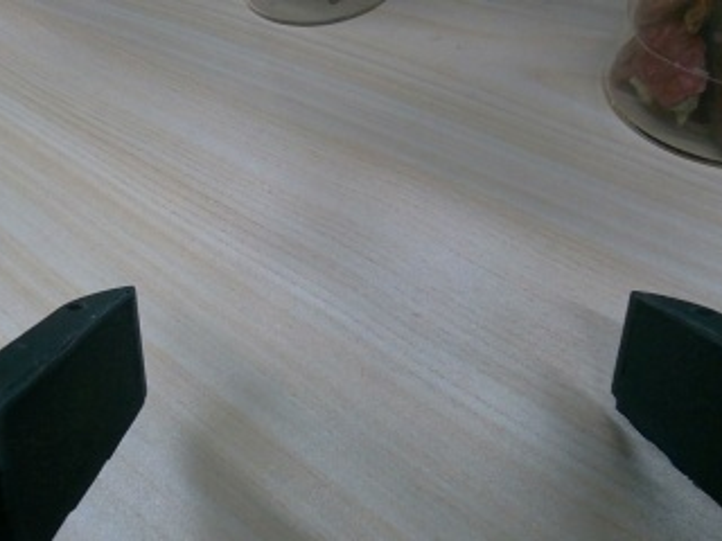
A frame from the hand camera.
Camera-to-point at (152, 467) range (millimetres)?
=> 102mm
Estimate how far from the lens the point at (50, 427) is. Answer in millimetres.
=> 58mm
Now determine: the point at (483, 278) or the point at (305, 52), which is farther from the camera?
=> the point at (305, 52)
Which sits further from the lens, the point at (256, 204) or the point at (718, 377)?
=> the point at (256, 204)
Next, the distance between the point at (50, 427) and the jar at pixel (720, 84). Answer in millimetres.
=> 153mm
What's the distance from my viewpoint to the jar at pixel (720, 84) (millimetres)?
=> 121mm
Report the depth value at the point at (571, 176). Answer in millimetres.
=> 138mm
